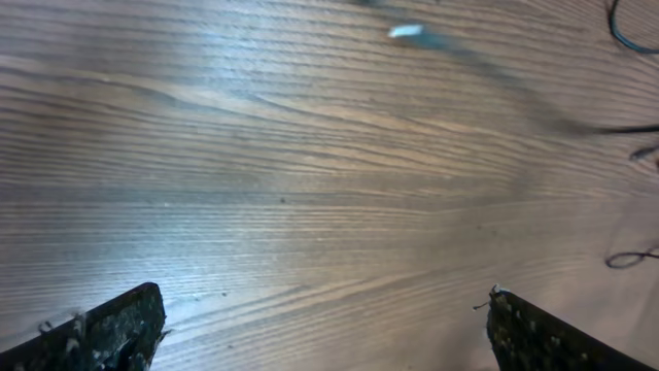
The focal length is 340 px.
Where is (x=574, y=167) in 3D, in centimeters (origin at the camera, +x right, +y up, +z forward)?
(31.7, 2.4, 43.1)

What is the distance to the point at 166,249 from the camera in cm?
24.7

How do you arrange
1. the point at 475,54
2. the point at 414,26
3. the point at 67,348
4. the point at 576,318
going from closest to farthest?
the point at 67,348 → the point at 414,26 → the point at 475,54 → the point at 576,318

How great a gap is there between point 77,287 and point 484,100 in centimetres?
37.7

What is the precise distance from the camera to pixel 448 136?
1.069 ft

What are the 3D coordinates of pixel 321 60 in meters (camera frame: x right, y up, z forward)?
(-0.007, 0.095, 0.251)

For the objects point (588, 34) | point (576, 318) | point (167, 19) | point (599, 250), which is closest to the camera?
point (167, 19)

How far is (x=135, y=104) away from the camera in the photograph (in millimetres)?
211

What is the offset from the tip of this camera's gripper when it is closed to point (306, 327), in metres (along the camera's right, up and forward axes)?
(-0.023, -0.104, 0.232)

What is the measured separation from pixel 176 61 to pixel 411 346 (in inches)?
15.40

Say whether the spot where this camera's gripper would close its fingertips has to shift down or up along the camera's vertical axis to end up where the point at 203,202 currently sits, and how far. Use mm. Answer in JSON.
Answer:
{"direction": "up", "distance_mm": 22}

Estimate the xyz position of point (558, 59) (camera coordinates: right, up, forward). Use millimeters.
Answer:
(246, 137, 357)

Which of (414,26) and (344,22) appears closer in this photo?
(344,22)

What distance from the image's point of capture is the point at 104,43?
0.638 feet

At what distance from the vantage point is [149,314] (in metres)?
0.088

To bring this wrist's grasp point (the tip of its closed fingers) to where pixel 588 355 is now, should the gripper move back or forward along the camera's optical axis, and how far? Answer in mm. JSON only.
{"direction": "back", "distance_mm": 34}

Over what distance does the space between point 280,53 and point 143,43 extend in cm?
8.6

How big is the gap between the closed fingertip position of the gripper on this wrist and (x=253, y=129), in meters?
0.178

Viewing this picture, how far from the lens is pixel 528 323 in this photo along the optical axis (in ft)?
0.254

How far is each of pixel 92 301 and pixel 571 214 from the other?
56.0 cm

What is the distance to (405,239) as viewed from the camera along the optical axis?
34.5cm

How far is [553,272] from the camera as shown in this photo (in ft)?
1.615

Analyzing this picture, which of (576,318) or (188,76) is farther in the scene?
(576,318)

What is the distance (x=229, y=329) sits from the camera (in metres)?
0.292

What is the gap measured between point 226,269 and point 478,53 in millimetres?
296

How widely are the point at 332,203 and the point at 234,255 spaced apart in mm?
92

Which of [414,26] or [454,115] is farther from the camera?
[454,115]
